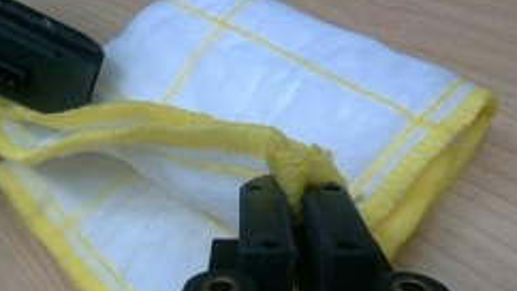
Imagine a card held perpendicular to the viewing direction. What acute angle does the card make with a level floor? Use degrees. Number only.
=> 44
